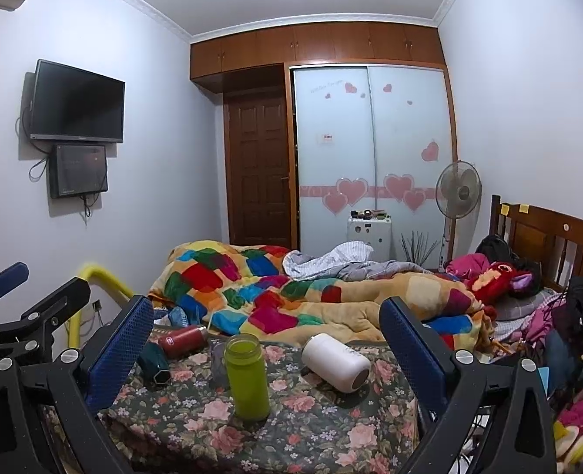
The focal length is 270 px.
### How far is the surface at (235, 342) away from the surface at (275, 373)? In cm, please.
20.7 cm.

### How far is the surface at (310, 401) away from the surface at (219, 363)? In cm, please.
19.9 cm.

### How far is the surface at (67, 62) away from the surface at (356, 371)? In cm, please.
191.4 cm.

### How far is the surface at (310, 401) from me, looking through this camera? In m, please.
0.459 m.

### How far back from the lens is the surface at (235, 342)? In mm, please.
398 mm.

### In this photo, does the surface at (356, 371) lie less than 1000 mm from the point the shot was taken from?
Yes.

